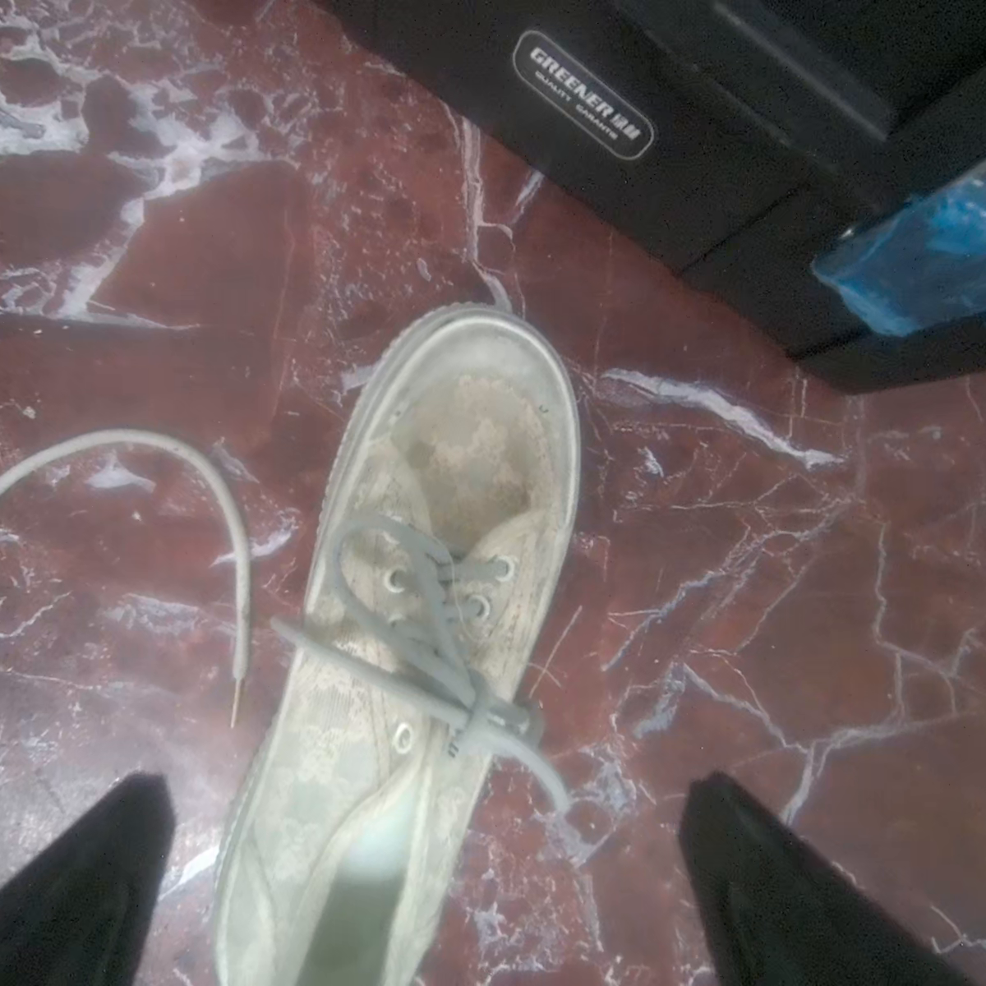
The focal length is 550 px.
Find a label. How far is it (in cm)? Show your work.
Position in the image: (549, 70)
Opposite edges: (517, 44), (647, 149)
Apparent size = √((647 − 517)² + (149 − 44)²) = 167 px
True size ≈ 6.1 cm
Distance = focal length × true size ÷ apparent size = 550 × 6.1 ÷ 167 = 20.1 cm
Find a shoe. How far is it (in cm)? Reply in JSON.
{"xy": [445, 528], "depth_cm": 19.5}
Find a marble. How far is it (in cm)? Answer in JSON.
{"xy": [84, 214], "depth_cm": 23.1}
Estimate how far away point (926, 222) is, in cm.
16.5
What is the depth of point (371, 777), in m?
0.171
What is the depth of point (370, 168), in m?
0.251
